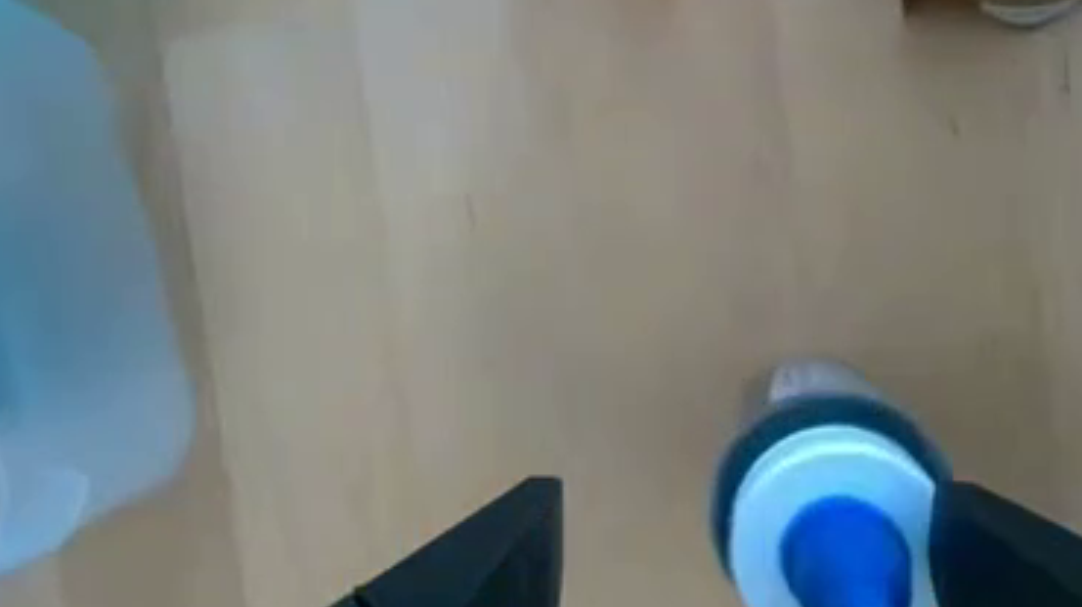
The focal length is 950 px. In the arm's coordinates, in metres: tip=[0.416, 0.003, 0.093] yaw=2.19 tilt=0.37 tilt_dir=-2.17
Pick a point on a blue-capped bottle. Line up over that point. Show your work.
Blue-capped bottle: pixel (834, 467)
Spot straight below the gripper: (745, 516)
Error right in the picture: about 0.010 m
Error up in the picture: about 0.006 m
Picture right, in the arm's axes = (cos(yaw), sin(yaw)) = (cos(2.19), sin(2.19)) = (-0.580, 0.814)
Picture up, in the arm's axes = (-sin(yaw), cos(yaw)) = (-0.814, -0.580)
Move = error right * picture right + error up * picture up = 0.010 * (-0.580, 0.814) + 0.006 * (-0.814, -0.580) = (-0.011, 0.005) m
Target = tip + move = (0.416, 0.003) + (-0.011, 0.005) = (0.405, 0.008) m
Length of the move = sqrt((-0.011)^2 + 0.005^2) = 0.012 m
Already lined up (within 0.02 m)? 0.012 < 0.02, so yes
